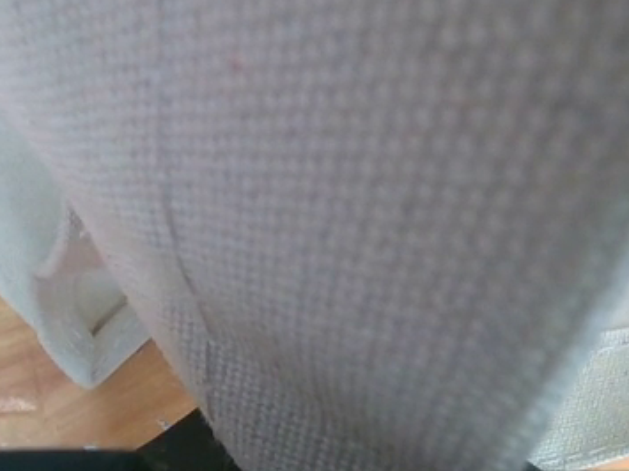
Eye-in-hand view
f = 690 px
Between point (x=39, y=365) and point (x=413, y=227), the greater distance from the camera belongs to point (x=39, y=365).
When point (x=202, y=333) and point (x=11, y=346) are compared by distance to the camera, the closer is point (x=202, y=333).
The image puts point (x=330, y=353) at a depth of 6.1 centimeters.
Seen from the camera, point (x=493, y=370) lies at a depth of 5.3 centimeters.
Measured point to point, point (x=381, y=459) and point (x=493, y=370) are 1.6 centimeters apart.
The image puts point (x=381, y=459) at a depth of 6.2 centimeters.
